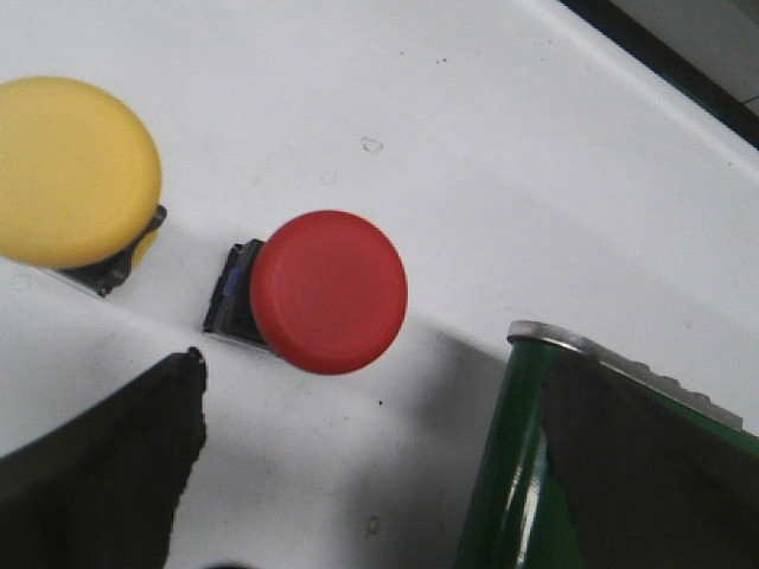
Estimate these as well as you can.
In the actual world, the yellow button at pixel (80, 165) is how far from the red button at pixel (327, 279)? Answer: 5.7 cm
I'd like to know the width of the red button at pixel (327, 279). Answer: 3.8 cm
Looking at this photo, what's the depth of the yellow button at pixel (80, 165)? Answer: 11.8 cm
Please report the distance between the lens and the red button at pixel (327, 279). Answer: 13.7 cm
